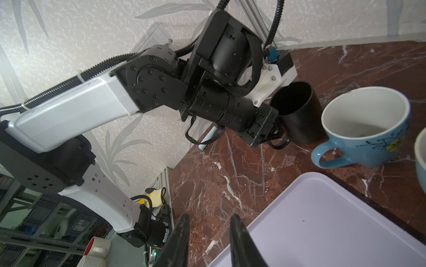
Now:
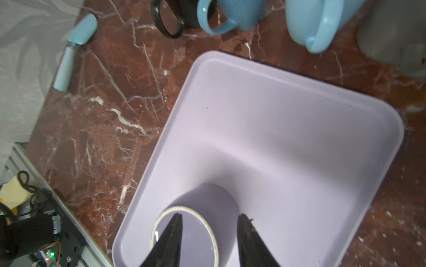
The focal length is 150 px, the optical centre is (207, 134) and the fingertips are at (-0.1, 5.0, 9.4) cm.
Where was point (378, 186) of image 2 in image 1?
out of view
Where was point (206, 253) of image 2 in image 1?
out of view
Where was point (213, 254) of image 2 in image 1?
out of view
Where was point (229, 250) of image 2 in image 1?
out of view
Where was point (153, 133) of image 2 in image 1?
[248, 212]
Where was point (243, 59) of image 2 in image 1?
[354, 195]
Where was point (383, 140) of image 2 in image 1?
out of view
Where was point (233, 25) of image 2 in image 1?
[349, 162]
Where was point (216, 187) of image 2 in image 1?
out of view
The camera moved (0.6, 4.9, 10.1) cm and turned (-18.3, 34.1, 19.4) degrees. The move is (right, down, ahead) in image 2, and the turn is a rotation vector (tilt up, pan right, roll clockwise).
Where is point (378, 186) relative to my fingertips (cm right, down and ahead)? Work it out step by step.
In image 1: out of view, so can't triangulate
Depth ≈ 15.5 cm
Right of the camera ≈ 17.7 cm
Down from the camera ≈ 5.0 cm
From the fingertips = (right, down, depth) - fingertips = (17.7, 5.0, 15.5) - (-0.1, 5.0, 9.4) = (17.8, 0.0, 6.1) cm
Is that point where the fingertips would close? no
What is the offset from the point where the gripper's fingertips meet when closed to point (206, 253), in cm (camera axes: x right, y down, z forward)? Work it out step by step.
In image 1: out of view, so can't triangulate
Depth ≈ 13.5 cm
Right of the camera ≈ -0.1 cm
Down from the camera ≈ 10.0 cm
From the fingertips = (right, down, depth) - fingertips = (-0.1, 10.0, 13.5) - (-0.1, 5.0, 9.4) = (0.0, 5.0, 4.1) cm
Is that point where the fingertips would close? no
